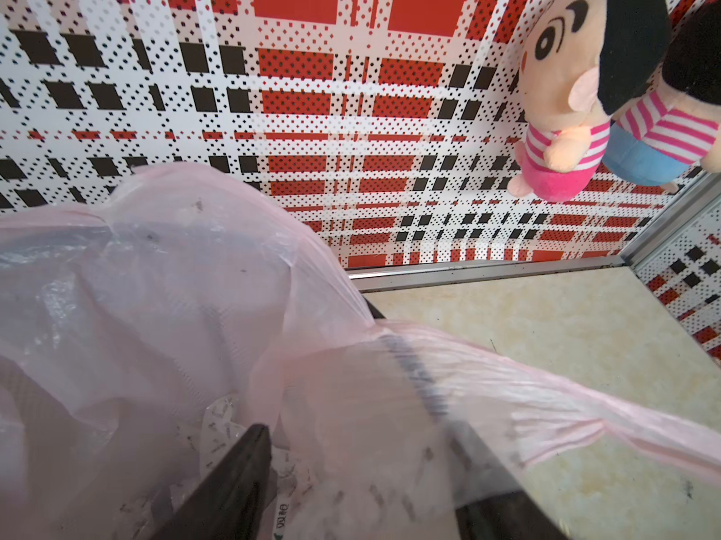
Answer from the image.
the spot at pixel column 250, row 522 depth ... 8.7cm
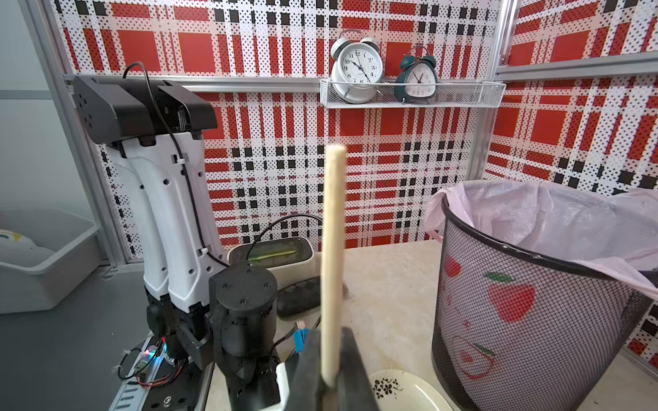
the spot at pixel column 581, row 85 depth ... 54.0cm
